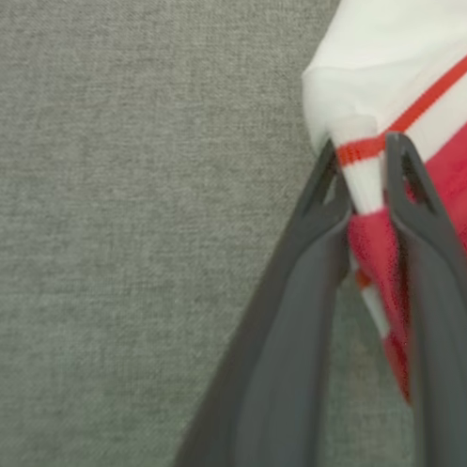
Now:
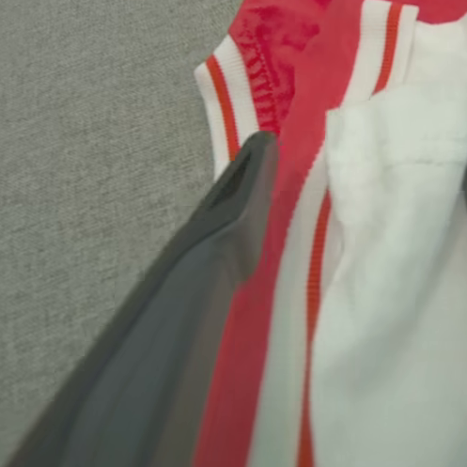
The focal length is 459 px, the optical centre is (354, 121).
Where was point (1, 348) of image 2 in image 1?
out of view
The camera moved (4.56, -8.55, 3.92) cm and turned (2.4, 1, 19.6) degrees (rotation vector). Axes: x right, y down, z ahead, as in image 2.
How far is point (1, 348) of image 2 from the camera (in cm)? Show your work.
Match in image 1: out of view, so can't triangulate
Depth by eye ≈ 11.8 cm
